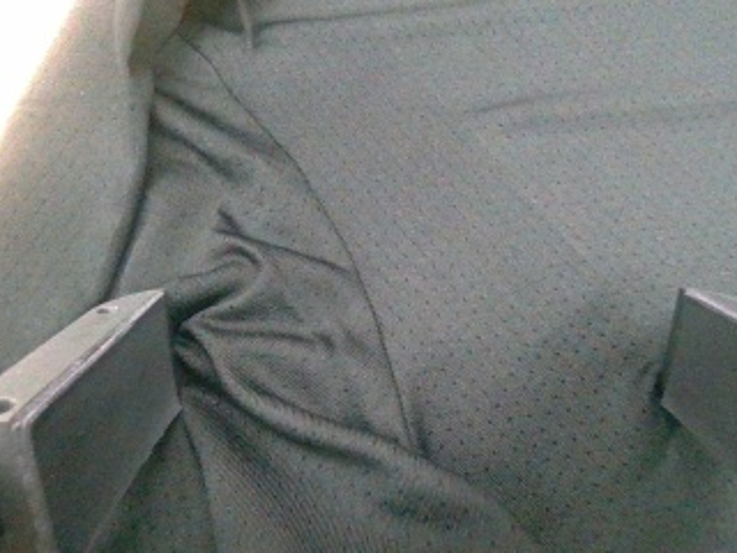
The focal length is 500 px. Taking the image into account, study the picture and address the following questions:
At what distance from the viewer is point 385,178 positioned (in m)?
0.13

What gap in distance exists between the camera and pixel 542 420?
95 mm

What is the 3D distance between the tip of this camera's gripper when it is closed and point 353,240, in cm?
2.0

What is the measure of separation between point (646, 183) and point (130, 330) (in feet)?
0.40

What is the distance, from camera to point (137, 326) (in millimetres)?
82

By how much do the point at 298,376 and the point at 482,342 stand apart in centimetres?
3.8

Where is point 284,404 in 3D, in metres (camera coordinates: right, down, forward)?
(-0.016, 0.025, 0.097)

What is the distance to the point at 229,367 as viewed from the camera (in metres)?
0.10

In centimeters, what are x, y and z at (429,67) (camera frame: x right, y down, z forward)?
(1.9, -6.5, 15.5)

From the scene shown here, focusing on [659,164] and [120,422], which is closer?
[120,422]

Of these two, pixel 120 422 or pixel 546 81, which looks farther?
pixel 546 81

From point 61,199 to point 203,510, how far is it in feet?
0.27

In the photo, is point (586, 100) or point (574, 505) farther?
point (586, 100)

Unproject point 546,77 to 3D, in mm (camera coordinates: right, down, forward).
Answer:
(53, -59, 147)

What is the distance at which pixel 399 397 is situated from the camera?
0.318ft

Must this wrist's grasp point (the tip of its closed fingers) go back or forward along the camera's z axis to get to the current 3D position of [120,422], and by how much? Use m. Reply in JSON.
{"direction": "back", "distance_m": 0.036}

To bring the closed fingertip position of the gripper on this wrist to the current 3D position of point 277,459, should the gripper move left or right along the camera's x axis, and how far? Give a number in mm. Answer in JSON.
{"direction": "left", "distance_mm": 26}

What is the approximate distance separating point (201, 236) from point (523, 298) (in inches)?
3.03

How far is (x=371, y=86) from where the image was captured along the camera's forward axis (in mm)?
151

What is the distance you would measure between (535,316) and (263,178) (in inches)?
2.98

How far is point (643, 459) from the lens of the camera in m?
0.09

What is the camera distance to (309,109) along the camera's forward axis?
0.14 metres

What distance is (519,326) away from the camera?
0.10m

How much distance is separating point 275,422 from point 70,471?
37 millimetres

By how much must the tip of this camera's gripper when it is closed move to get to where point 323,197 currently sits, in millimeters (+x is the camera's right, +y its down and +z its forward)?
(-20, -28, 12)
